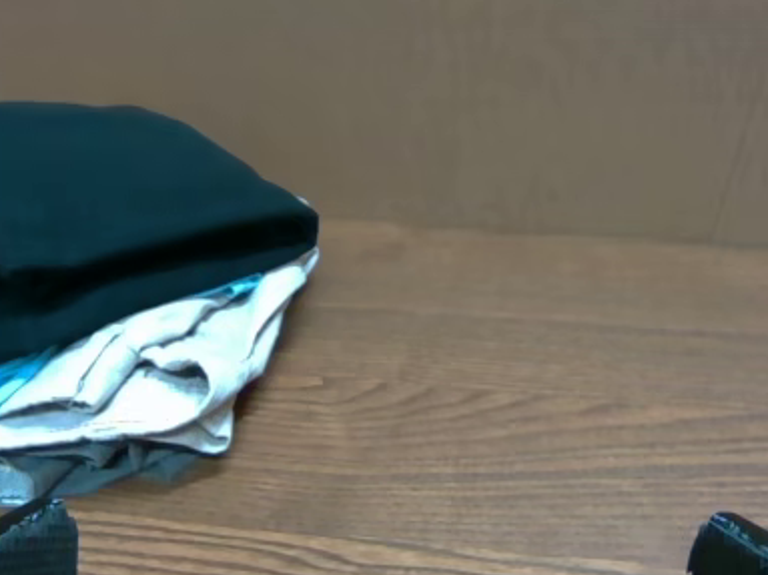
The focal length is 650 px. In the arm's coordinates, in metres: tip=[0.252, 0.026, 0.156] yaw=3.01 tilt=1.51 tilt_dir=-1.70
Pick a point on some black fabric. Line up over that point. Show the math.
Black fabric: at (95, 213)
Spot straight below the gripper: below the image
Error right in the image ≈ -0.152 m
Error up in the image ≈ 0.247 m
Image right, in the arm's axes = (cos(yaw), sin(yaw)) = (cos(3.01), sin(3.01)) = (-0.991, 0.131)
Image up, in the arm's axes = (-sin(yaw), cos(yaw)) = (-0.131, -0.991)
Move = error right * image right + error up * image up = -0.152 * (-0.991, 0.131) + 0.247 * (-0.131, -0.991) = (0.118, -0.265) m
Goal = tip + move = (0.252, 0.026) + (0.118, -0.265) = (0.370, -0.239) m
Distance to move = sqrt(0.118^2 + (-0.265)^2) = 0.290 m
Lined up to begin with (within 0.02 m)? 0.290 >= 0.02, so no
